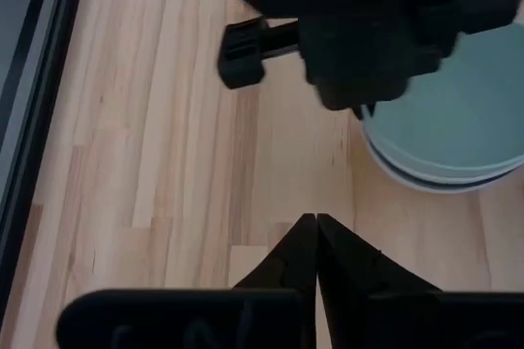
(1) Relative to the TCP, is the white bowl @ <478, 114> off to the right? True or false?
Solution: True.
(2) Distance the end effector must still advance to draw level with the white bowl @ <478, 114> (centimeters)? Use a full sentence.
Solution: The remaining forward travel before the fingers are even with the white bowl @ <478, 114> is 17.3 cm.
